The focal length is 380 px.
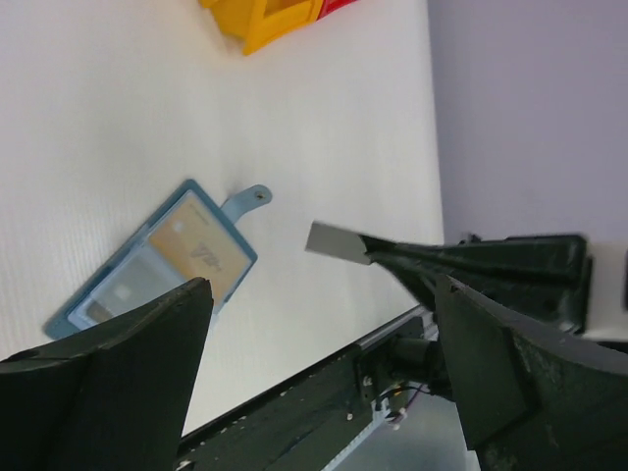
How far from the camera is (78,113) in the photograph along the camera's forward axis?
0.267m

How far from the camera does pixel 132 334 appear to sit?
89mm

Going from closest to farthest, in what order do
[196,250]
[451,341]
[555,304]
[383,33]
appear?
[451,341] → [555,304] → [196,250] → [383,33]

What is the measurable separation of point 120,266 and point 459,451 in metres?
0.806

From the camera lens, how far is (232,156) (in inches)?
14.52

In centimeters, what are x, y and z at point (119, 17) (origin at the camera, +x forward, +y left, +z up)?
(29.0, 15.3, 16.8)

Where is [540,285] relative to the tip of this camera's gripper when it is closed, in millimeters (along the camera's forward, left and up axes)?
(77, -131, -10)

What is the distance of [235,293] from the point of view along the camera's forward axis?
0.367 metres

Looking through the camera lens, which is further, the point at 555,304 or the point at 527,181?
the point at 527,181

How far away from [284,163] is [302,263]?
0.115 meters

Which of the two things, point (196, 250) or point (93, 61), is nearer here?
point (93, 61)

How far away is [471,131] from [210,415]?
0.683m

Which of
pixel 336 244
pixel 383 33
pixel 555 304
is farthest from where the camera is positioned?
pixel 383 33

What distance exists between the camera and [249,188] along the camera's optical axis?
0.348 metres

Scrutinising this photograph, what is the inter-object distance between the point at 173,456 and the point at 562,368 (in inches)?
4.17

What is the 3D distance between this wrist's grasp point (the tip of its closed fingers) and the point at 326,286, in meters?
0.327

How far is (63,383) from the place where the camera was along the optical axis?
2.58 inches

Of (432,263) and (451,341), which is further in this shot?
(432,263)

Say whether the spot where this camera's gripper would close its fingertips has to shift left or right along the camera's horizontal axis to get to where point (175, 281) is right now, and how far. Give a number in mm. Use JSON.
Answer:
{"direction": "left", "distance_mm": 118}

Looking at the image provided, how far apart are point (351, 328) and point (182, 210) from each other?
11.34 inches

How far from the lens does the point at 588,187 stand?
647 mm

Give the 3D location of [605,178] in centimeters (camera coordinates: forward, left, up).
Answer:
(62.9, -47.6, 9.6)

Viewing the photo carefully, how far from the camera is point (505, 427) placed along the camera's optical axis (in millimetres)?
90

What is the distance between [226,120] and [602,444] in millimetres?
362

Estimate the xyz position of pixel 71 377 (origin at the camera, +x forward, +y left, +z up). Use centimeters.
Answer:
(6.8, 4.4, -2.5)

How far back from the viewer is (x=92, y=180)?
0.273 m

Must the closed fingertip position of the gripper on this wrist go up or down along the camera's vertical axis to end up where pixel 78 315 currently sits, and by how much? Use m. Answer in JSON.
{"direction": "down", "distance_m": 0.035}
